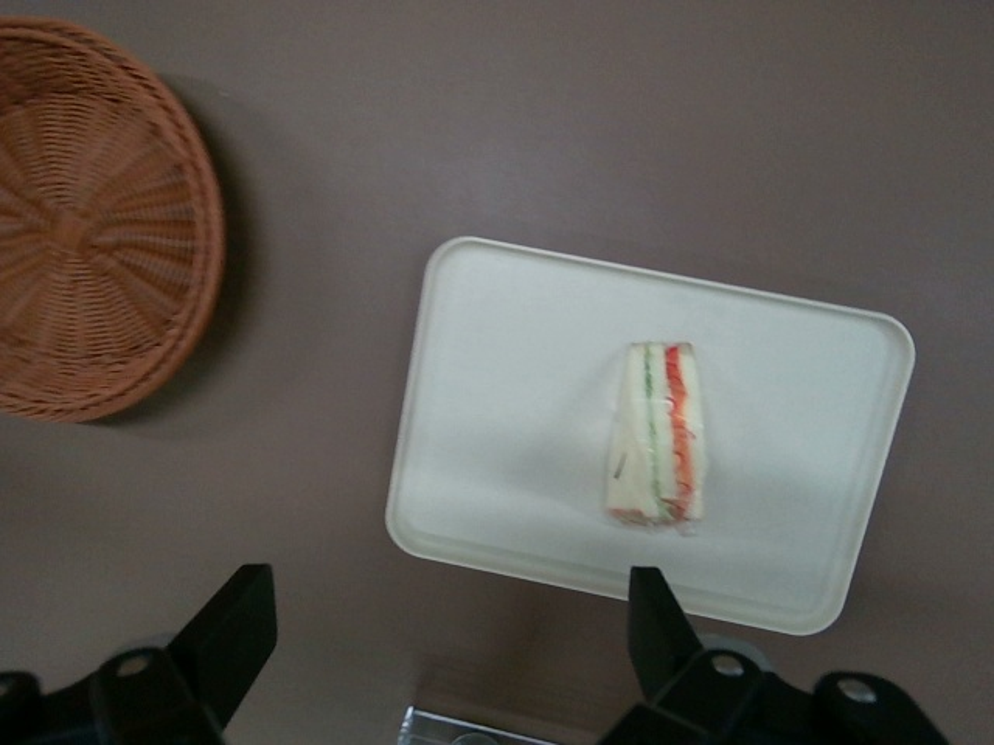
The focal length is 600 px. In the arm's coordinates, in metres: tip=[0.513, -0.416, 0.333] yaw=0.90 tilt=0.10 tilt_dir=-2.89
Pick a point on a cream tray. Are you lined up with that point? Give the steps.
Cream tray: pixel (513, 404)
Spot straight below the gripper: (517, 403)
Offset right in the image ≈ -0.004 m
Offset up in the image ≈ -0.001 m
Image right, in the arm's axes = (cos(yaw), sin(yaw)) = (cos(0.90), sin(0.90)) = (0.622, 0.783)
Image up, in the arm's axes = (-sin(yaw), cos(yaw)) = (-0.783, 0.622)
Move = offset right × image right + offset up × image up = -0.004 × (0.622, 0.783) + (-0.001) × (-0.783, 0.622) = (-0.002, -0.004) m
Target = tip + move = (0.513, -0.416) + (-0.002, -0.004) = (0.511, -0.420) m
Length of the move = √((-0.002)² + (-0.004)²) = 0.004 m
Lined up (within 0.02 m)? 0.004 < 0.02, so yes
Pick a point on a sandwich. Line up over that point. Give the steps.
Sandwich: pixel (659, 435)
Spot straight below the gripper: (517, 403)
Offset right in the image ≈ 0.103 m
Offset up in the image ≈ -0.015 m
Image right, in the arm's axes = (cos(yaw), sin(yaw)) = (cos(0.90), sin(0.90)) = (0.622, 0.783)
Image up, in the arm's axes = (-sin(yaw), cos(yaw)) = (-0.783, 0.622)
Move = offset right × image right + offset up × image up = 0.103 × (0.622, 0.783) + (-0.015) × (-0.783, 0.622) = (0.076, 0.071) m
Target = tip + move = (0.513, -0.416) + (0.076, 0.071) = (0.589, -0.345) m
Length of the move = √(0.076² + 0.071²) = 0.104 m
Lined up before the move (within 0.02 m)? 0.104 ≥ 0.02, so no
